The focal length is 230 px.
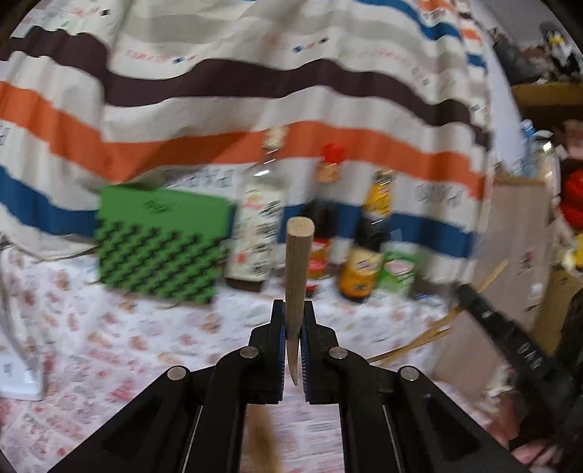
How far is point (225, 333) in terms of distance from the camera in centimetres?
32.2

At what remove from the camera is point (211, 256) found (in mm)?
271

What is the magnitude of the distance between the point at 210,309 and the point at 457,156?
0.510 meters

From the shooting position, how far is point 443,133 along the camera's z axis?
37.8 centimetres

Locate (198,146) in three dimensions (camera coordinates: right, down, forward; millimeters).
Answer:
(-149, -147, 336)

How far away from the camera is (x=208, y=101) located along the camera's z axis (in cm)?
28.5

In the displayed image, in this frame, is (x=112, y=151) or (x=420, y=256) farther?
(x=420, y=256)

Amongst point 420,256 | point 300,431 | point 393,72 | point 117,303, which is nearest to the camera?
point 300,431

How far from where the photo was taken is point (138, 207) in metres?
0.231

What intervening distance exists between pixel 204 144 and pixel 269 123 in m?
0.122

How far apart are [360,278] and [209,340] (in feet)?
0.890

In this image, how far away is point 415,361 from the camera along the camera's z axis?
0.483 meters

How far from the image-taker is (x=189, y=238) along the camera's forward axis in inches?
10.17

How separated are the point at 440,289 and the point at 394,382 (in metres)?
0.559

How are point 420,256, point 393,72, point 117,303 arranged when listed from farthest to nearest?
point 420,256 > point 393,72 > point 117,303

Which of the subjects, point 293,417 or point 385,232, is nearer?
point 293,417

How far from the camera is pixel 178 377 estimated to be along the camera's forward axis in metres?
0.060

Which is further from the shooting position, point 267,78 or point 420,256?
point 420,256

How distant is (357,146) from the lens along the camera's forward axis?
0.384 meters

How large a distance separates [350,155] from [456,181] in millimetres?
213

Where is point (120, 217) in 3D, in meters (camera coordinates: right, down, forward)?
(-0.205, -0.025, 0.226)

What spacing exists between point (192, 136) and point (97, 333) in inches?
13.82

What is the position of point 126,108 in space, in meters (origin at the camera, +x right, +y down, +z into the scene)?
(-0.255, -0.205, 0.255)
